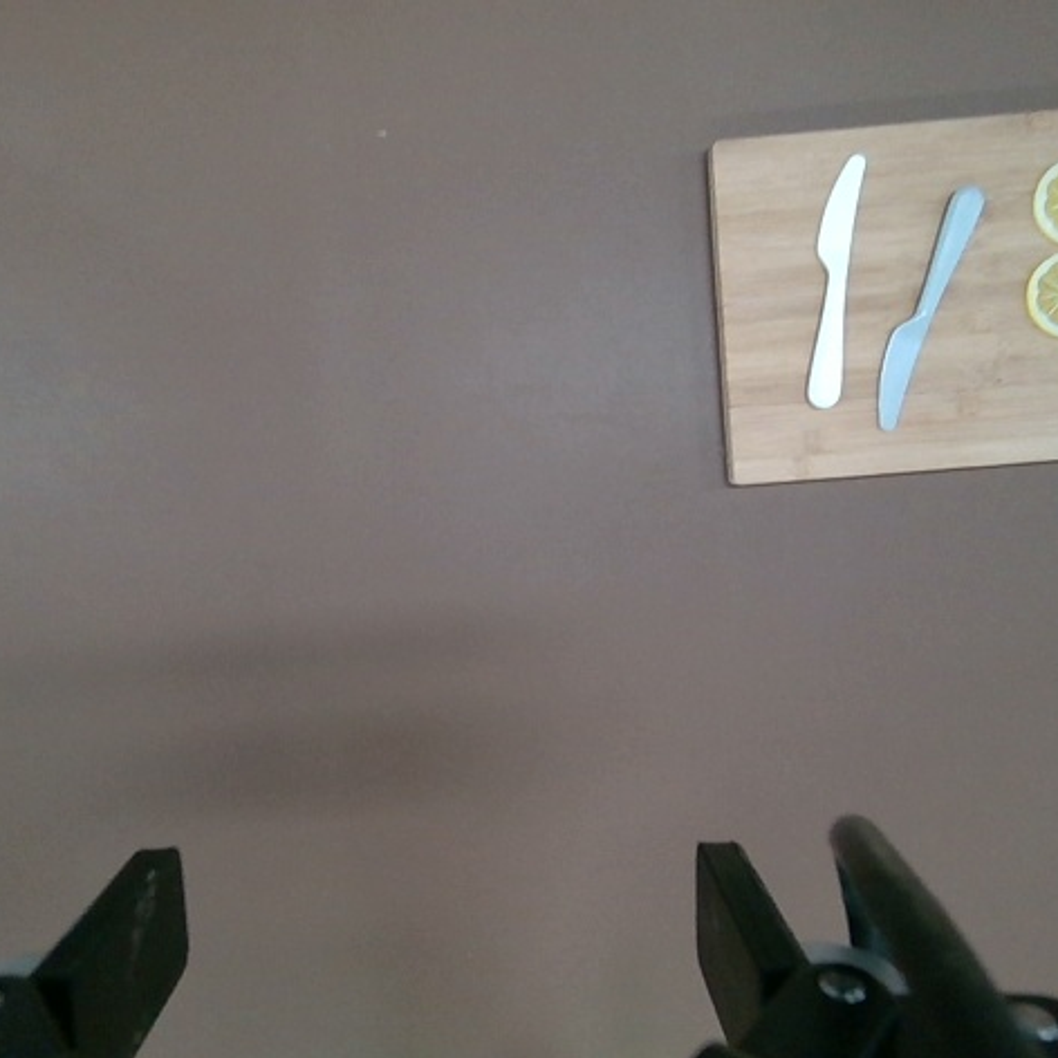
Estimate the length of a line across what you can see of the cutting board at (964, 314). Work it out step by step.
Real size ≈ 23.6 cm
Endpoints: (948, 120), (977, 464)
Size in pixels = √((977 − 948)² + (464 − 120)²) = 345 px
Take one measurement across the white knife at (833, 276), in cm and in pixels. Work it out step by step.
Real size ≈ 16.8 cm
Endpoints: (820, 407), (845, 162)
Size in pixels = √((845 − 820)² + (407 − 162)²) = 246 px
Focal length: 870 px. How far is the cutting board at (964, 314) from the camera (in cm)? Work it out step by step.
Distance = focal length × real size ÷ size in pixels = 870 × 23.6 ÷ 345 = 59.5 cm
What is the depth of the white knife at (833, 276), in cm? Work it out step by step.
Distance = focal length × real size ÷ size in pixels = 870 × 16.8 ÷ 246 = 59.4 cm
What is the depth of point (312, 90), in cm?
61.0
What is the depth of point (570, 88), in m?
0.606
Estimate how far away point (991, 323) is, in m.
0.595
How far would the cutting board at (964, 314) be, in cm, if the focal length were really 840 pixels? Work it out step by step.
Distance = focal length × real size ÷ size in pixels = 840 × 23.6 ÷ 345 = 57.5 cm
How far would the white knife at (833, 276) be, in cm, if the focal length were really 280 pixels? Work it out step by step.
Distance = focal length × real size ÷ size in pixels = 280 × 16.8 ÷ 246 = 19.1 cm
